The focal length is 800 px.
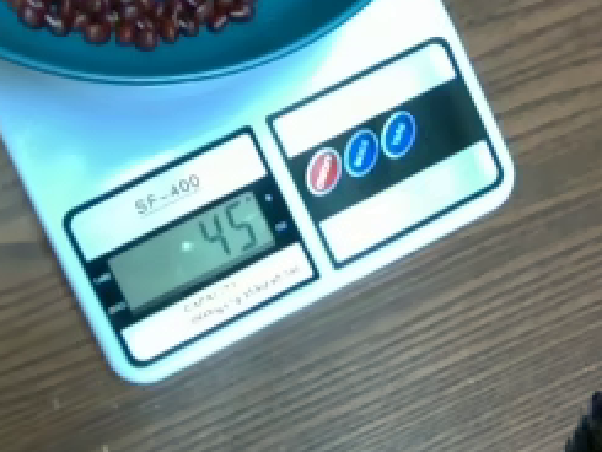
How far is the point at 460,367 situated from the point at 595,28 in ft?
0.447

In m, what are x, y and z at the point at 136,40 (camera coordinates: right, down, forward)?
(-0.049, -0.055, 0.228)

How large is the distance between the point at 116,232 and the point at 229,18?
76 millimetres

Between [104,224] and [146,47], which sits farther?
[104,224]

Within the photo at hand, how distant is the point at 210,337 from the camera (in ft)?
0.855

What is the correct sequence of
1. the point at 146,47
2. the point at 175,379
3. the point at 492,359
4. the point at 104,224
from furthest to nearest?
the point at 492,359, the point at 175,379, the point at 104,224, the point at 146,47

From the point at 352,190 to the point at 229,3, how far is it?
75 millimetres

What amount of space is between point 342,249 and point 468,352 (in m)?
0.063

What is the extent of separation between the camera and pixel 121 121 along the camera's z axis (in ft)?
0.815

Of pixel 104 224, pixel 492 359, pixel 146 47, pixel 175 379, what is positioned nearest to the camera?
pixel 146 47

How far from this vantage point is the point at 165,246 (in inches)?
10.02

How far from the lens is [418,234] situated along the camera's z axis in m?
0.277

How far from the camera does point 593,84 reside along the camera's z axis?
0.310 m

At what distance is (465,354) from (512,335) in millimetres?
19

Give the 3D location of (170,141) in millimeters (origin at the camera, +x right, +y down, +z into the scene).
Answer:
(-42, -27, 252)

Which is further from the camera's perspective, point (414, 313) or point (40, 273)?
point (414, 313)

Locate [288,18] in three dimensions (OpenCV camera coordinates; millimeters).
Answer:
(-4, -60, 227)

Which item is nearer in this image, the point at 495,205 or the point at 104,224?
the point at 104,224

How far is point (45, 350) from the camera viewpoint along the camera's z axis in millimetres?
263

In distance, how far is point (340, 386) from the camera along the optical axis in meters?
0.285

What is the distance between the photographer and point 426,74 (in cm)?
27.4

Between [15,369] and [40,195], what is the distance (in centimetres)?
6.2

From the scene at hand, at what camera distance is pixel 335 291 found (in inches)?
11.23
